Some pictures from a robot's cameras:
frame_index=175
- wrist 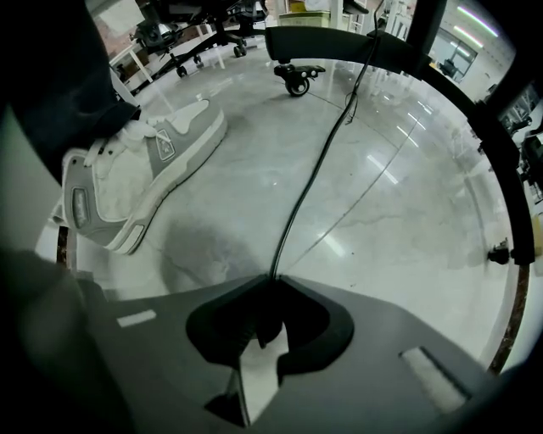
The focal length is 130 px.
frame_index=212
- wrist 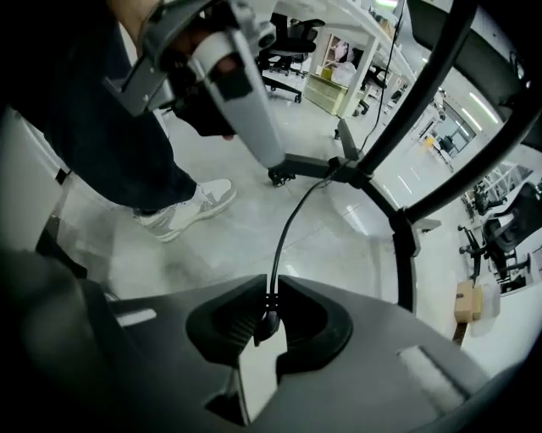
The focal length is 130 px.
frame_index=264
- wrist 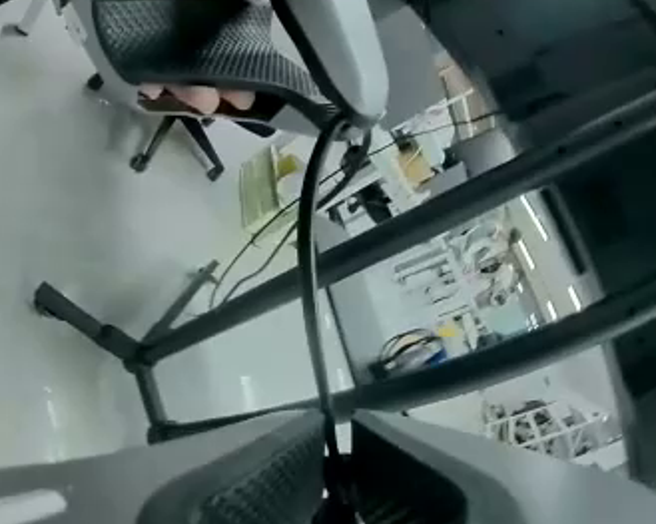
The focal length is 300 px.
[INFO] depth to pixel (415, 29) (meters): 0.608
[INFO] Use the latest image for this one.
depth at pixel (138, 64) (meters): 0.090
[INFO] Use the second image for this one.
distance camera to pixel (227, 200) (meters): 0.321
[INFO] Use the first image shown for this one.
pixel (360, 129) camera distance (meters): 0.140
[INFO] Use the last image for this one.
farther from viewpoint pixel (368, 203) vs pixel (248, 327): pixel (368, 203)
